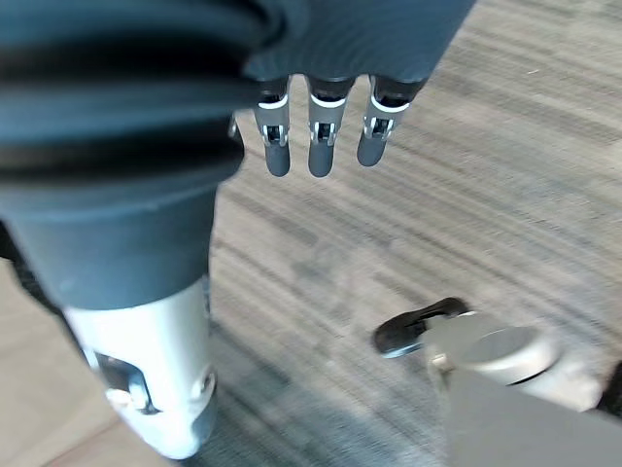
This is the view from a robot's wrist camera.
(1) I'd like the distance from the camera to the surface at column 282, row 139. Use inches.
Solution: Roughly 6.2 inches from the viewpoint.
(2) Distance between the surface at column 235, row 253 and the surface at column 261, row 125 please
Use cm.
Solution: The distance is about 60.7 centimetres.
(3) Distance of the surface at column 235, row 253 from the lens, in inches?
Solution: About 28.7 inches from the camera.
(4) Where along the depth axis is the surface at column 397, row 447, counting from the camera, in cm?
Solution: The depth is 59.3 centimetres.
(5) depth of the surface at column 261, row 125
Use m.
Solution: Maybe 0.147 metres.
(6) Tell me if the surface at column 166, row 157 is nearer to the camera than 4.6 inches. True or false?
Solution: True
